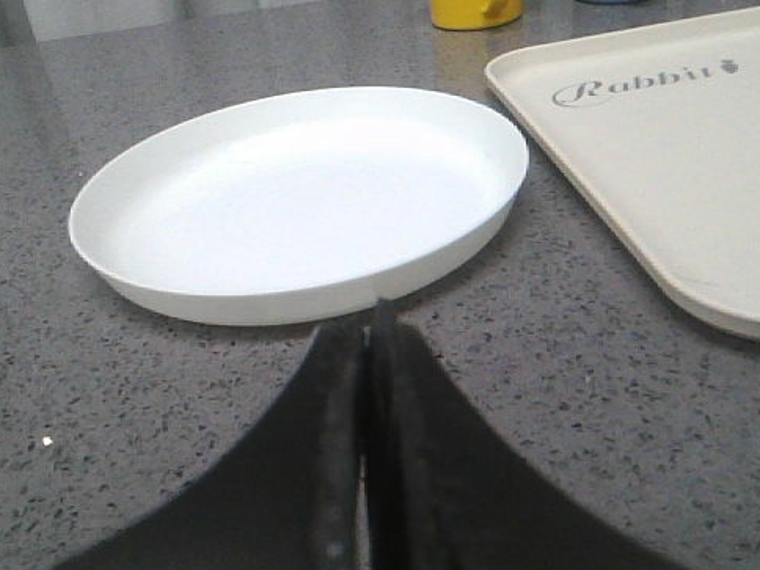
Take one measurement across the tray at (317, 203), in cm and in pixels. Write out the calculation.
Real size ≈ 16.9 cm
Edge pixels: (76, 249), (526, 164)
Apparent size = √((526 − 76)² + (249 − 164)²) = 458 px
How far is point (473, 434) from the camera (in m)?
0.083
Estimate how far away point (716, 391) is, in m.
0.202
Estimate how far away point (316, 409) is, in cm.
8.8
